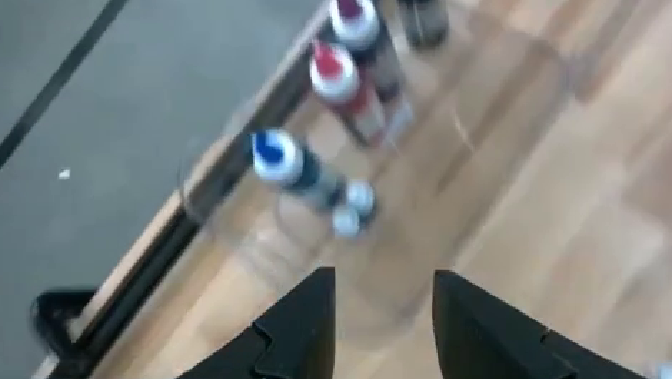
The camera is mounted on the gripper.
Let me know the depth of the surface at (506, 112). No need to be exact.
Roughly 35 centimeters from the viewpoint.
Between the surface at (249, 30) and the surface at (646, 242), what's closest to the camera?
Should be the surface at (646, 242).
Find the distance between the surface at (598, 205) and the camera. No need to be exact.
Around 31 centimeters.
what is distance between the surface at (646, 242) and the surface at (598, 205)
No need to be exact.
Roughly 4 centimeters in a straight line.
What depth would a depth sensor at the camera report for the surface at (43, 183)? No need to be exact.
157 centimeters.
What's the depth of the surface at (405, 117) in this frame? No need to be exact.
It's roughly 37 centimeters from the lens.
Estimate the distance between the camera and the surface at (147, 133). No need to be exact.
The depth is 148 centimeters.
